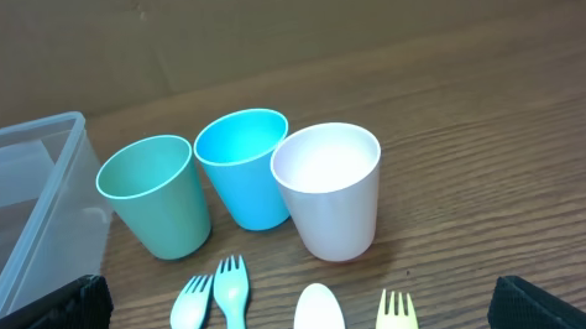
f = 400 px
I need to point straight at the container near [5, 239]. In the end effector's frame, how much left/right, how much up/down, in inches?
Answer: left: 11.6 in / down: 6.9 in
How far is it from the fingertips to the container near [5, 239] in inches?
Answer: 16.8 in
